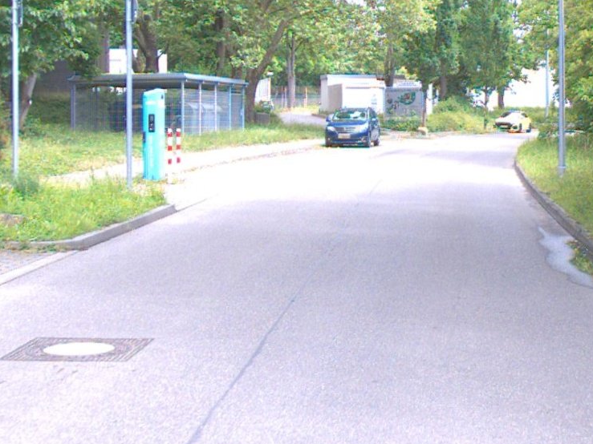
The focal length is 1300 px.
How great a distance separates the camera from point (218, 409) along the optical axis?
6.88 metres

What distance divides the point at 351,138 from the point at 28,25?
26881 millimetres

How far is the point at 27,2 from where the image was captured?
23324 mm

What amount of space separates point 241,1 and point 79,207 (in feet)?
133

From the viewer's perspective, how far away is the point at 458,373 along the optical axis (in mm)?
7798

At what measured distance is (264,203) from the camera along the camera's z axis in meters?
21.3

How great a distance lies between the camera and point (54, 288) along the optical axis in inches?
451

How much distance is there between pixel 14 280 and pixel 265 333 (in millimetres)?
3462

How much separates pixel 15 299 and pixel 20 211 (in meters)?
4.67

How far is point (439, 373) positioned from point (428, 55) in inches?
2376

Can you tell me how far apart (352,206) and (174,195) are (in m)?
3.49

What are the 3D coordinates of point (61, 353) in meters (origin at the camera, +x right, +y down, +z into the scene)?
(-1.44, 0.77, 8.38)

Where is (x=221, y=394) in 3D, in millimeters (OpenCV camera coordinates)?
(-390, 882, 7193)

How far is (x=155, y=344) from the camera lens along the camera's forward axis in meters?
8.72

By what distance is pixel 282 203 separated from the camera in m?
21.4

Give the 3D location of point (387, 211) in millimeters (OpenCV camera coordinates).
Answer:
(1404, -138, 19936)

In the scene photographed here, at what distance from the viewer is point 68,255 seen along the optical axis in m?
13.7

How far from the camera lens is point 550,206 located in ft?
69.1
